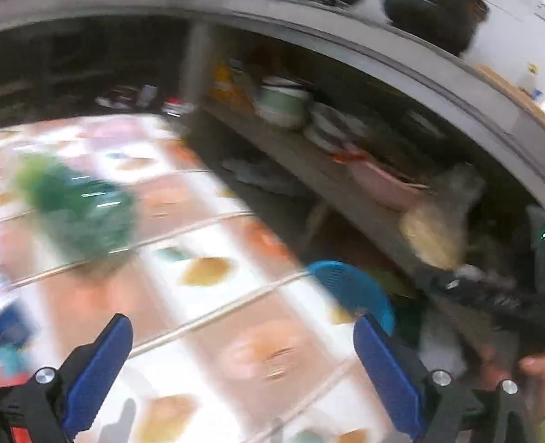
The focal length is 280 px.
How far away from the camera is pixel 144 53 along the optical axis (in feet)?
3.687

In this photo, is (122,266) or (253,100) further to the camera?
(253,100)

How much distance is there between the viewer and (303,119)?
0.896 m

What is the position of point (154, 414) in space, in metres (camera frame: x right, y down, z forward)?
(-0.076, 0.129, 0.144)

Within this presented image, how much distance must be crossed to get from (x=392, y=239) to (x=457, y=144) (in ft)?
1.439

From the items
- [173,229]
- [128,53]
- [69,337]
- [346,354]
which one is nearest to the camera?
[69,337]

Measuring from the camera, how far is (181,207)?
1.019 ft

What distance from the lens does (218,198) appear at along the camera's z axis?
342 mm

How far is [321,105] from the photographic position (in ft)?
2.873

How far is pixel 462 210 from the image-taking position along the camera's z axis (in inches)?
23.41

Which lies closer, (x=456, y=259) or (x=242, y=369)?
(x=242, y=369)

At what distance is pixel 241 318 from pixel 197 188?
0.185 metres

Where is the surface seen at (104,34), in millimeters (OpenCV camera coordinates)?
(-735, -896, 911)

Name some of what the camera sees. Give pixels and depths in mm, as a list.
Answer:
- patterned tablecloth (194, 328): 206 mm
- green bag (80, 209): 180 mm
- blue-white pack (2, 314): 113 mm

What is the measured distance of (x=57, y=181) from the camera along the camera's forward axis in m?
0.193

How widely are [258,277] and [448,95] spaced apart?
45.7cm

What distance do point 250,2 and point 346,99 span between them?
23.03 inches

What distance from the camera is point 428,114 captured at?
2.495 ft
